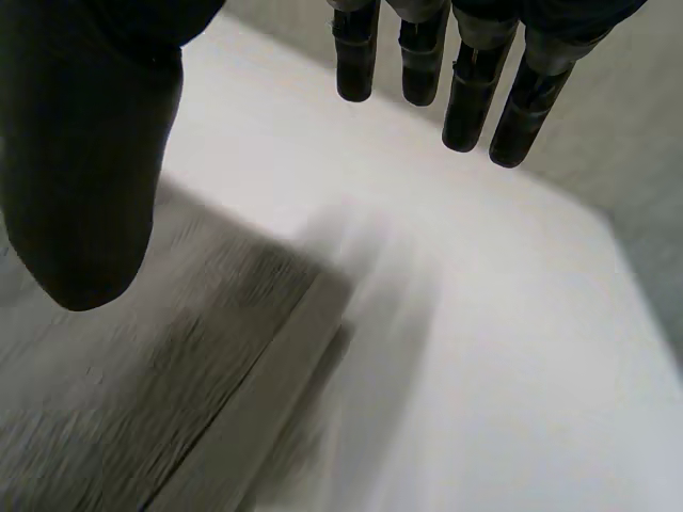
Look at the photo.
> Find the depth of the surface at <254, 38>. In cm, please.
Measured from the camera, the surface at <254, 38> is 51.9 cm away.
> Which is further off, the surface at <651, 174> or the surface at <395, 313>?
Of the surface at <651, 174> and the surface at <395, 313>, the more distant from the viewpoint is the surface at <651, 174>.
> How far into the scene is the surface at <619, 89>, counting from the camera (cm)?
The picture puts the surface at <619, 89> at a depth of 50.4 cm.
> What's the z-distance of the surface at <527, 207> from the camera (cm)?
Looking through the camera, the surface at <527, 207> is about 45.3 cm away.
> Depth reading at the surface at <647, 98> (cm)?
As far as I can tell, the surface at <647, 98> is 49.9 cm from the camera.
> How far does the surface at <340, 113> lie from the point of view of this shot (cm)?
The estimated depth of the surface at <340, 113> from the camera is 44.3 cm.
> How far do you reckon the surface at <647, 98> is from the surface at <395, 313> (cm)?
The vector from the surface at <647, 98> to the surface at <395, 313> has a length of 47.1 cm.
